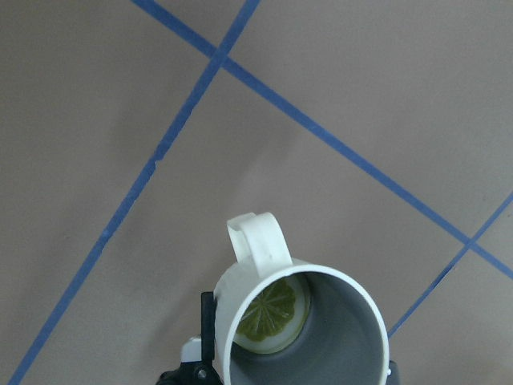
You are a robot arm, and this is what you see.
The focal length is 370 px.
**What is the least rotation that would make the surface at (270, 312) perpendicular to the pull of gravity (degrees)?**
22°.

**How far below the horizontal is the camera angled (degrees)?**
61°.

